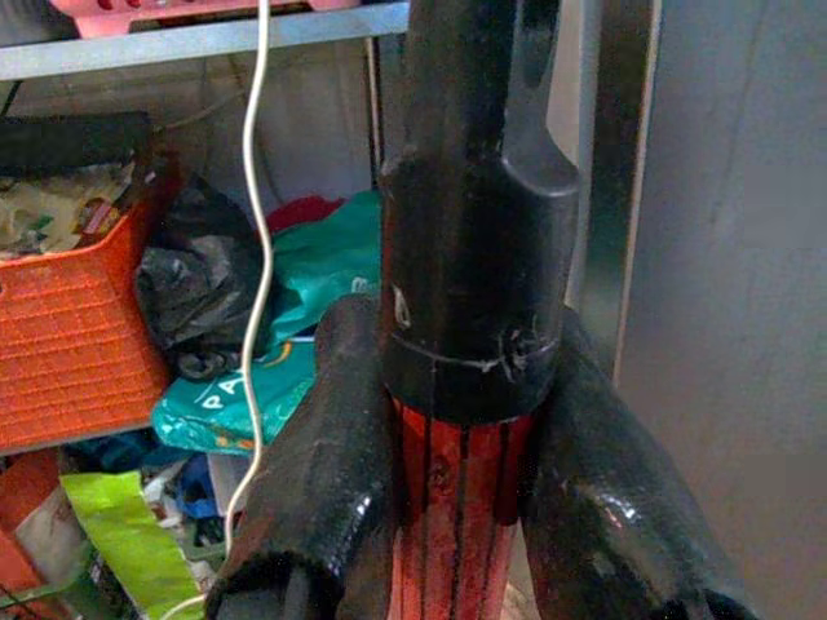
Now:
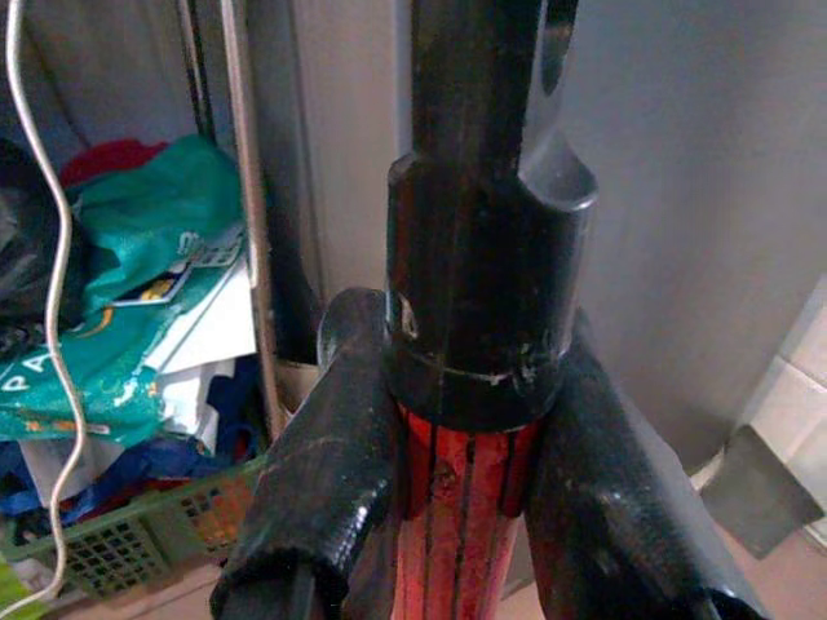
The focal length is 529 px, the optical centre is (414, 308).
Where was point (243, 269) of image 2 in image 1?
hidden
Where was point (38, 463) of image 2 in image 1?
[219, 475]
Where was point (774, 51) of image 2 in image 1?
out of view
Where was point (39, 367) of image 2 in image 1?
[231, 390]
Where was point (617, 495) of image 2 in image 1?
on the gripper
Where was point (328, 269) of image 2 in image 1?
hidden
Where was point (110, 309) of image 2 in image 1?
[289, 343]
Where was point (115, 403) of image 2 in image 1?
hidden
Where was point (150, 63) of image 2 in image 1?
[338, 131]
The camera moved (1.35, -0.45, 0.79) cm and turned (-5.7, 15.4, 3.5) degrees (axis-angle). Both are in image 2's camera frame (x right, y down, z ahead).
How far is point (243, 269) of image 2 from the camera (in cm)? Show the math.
In image 1: hidden, so can't triangulate
Estimated depth: about 58.6 cm
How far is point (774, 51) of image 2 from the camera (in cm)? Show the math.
In image 1: out of view, so can't triangulate
Estimated depth: about 36.4 cm
